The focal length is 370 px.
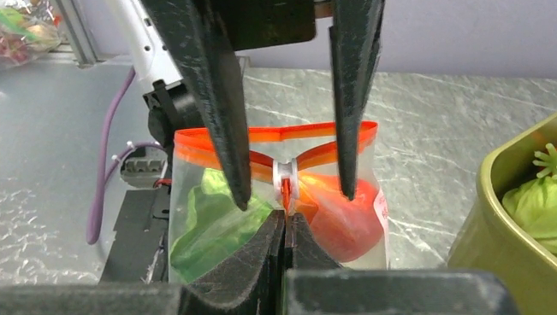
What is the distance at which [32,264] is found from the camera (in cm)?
43.7

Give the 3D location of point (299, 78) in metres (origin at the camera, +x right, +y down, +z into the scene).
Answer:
(0.042, -0.150, 0.709)

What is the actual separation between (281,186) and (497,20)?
0.71 m

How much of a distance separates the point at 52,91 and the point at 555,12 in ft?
2.99

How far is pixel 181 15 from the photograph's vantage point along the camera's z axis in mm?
117

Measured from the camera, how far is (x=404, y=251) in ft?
1.47

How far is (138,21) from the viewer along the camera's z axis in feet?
1.32

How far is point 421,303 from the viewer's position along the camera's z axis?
0.03 m

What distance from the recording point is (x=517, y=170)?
38.4 cm

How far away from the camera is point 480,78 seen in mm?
717

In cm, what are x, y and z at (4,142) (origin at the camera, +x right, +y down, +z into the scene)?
(-40.9, -2.2, 57.9)

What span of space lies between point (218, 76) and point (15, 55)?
2.497 feet

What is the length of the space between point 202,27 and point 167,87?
1.037 ft

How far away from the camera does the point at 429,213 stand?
1.599 ft

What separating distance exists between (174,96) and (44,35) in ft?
1.55

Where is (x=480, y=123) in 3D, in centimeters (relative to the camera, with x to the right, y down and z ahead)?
(34.8, -5.9, 61.9)

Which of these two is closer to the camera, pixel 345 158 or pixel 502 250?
pixel 345 158

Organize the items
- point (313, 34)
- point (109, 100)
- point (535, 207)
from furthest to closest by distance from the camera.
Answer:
1. point (109, 100)
2. point (535, 207)
3. point (313, 34)

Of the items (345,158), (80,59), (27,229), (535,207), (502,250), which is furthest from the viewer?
(80,59)

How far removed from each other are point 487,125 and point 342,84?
1.971ft

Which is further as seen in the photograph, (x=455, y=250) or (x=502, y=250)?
(x=455, y=250)

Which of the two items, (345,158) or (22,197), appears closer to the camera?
(345,158)

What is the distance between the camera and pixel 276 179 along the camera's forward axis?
15.0cm
